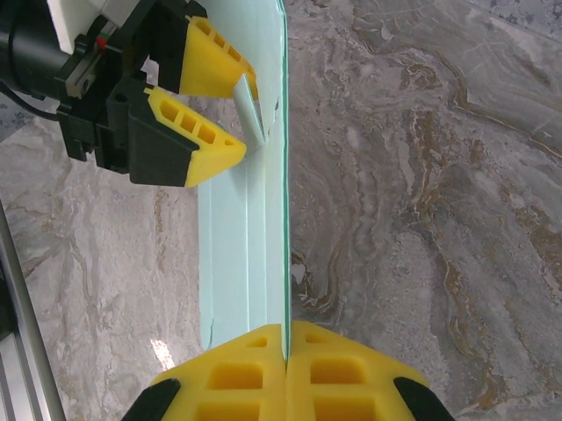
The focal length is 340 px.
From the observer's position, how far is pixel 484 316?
1.015ft

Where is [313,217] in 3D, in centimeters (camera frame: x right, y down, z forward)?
(3.6, 0.8, 39.1)

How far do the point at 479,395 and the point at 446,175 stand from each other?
0.699ft

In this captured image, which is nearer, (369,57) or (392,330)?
(392,330)

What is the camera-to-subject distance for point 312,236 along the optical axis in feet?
1.254

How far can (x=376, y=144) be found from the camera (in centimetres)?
41.1

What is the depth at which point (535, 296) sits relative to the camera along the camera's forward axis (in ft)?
1.005

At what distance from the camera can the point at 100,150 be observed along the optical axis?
0.632 ft

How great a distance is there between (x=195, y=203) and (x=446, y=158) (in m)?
0.305

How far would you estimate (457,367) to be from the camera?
29.8 cm

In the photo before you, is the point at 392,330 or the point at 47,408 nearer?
the point at 392,330

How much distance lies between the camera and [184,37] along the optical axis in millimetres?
216

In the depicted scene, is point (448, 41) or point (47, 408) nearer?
point (47, 408)

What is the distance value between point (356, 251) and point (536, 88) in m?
0.285

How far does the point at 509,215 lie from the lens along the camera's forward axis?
340 millimetres

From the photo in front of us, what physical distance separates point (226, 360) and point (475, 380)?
11.97 inches

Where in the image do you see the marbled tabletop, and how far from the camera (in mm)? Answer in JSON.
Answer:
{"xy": [421, 175], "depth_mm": 380}

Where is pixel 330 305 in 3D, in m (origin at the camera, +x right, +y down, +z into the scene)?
(0.049, 0.096, 0.347)
